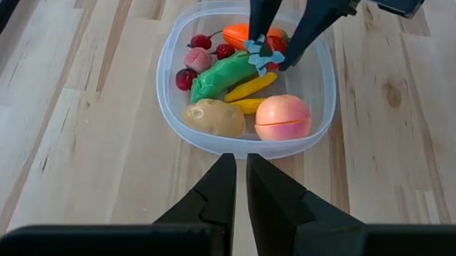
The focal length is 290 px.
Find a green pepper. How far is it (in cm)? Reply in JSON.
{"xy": [222, 76], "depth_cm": 29.3}
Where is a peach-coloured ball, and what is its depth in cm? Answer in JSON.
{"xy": [282, 116], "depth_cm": 27.0}
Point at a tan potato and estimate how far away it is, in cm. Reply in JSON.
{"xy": [213, 116], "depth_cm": 27.2}
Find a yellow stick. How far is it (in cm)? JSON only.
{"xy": [250, 90], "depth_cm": 30.7}
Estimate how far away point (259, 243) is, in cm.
8.6
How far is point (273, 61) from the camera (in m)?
0.302
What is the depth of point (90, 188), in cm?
27.0
